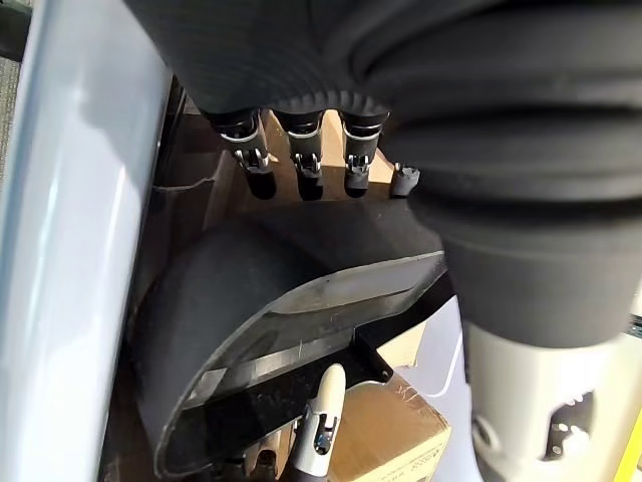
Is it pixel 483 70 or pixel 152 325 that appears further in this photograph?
pixel 152 325

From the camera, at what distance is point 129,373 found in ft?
0.52

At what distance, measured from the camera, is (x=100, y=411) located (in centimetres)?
10.3

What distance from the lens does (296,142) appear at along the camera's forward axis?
0.14 metres

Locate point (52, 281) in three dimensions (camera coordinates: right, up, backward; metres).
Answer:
(-0.077, -0.007, -0.088)

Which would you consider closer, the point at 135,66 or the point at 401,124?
the point at 401,124

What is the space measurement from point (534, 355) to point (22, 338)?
128mm

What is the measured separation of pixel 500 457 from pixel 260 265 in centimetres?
9.6

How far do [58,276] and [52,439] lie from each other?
0.166ft

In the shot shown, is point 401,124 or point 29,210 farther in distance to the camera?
point 29,210

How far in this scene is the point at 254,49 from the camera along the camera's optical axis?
0.06 meters

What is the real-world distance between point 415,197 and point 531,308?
3.0 cm

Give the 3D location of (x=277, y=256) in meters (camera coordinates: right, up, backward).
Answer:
(-0.021, 0.001, -0.127)

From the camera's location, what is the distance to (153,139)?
3.71 inches

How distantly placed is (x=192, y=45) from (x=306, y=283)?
3.14 inches

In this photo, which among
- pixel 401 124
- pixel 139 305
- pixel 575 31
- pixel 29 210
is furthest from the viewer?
pixel 139 305

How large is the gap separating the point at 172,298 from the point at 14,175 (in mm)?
67

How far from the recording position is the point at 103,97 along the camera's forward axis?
8.4cm

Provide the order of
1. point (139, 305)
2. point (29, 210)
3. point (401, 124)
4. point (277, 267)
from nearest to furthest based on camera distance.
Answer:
1. point (401, 124)
2. point (29, 210)
3. point (277, 267)
4. point (139, 305)

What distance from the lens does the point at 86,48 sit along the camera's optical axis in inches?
3.18

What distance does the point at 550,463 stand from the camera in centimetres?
7.5

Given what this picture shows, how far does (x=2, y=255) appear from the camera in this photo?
0.277 ft

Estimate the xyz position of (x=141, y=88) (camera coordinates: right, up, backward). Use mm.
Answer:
(-51, 47, -87)
